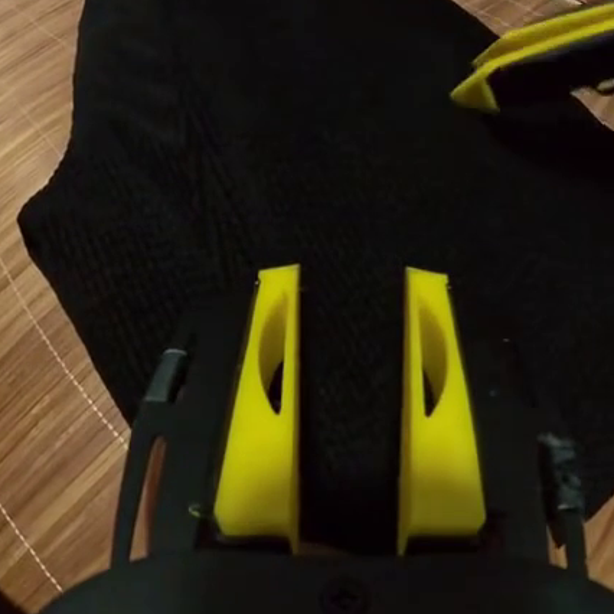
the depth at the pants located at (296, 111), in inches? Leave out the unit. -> 9.6
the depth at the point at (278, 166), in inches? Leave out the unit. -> 8.9
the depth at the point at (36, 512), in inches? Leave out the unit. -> 6.6
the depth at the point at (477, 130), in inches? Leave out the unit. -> 9.4
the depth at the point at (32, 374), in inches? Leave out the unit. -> 7.8
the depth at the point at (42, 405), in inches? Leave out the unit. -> 7.5
